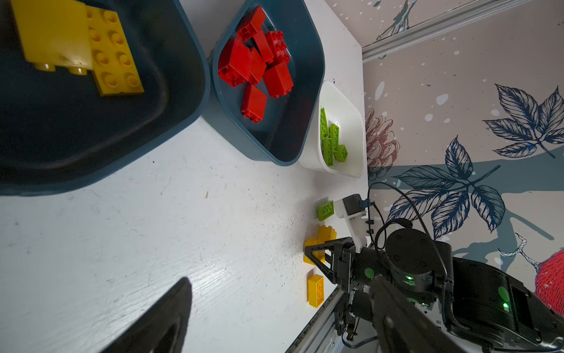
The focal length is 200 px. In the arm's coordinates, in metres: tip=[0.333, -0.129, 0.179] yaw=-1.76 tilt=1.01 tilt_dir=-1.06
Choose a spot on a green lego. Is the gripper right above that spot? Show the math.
Green lego: pixel (326, 210)
Going straight down, the gripper lands at: (149, 240)
Gap right in the picture ≈ 0.361 m
Gap up in the picture ≈ 0.010 m
Picture right, in the arm's axes = (cos(yaw), sin(yaw)) = (cos(-1.76), sin(-1.76)) = (-0.188, -0.982)
Picture up, in the arm's axes = (-sin(yaw), cos(yaw)) = (0.982, -0.188)
Move = gap right · picture right + gap up · picture up = 0.361 · (-0.188, -0.982) + 0.010 · (0.982, -0.188) = (-0.058, -0.356) m
Target = tip + move = (0.333, -0.129) + (-0.058, -0.356) = (0.275, -0.485) m
Distance to move = √((-0.058)² + (-0.356)²) = 0.361 m
Lined up (within 0.02 m)? 0.361 ≥ 0.02, so no
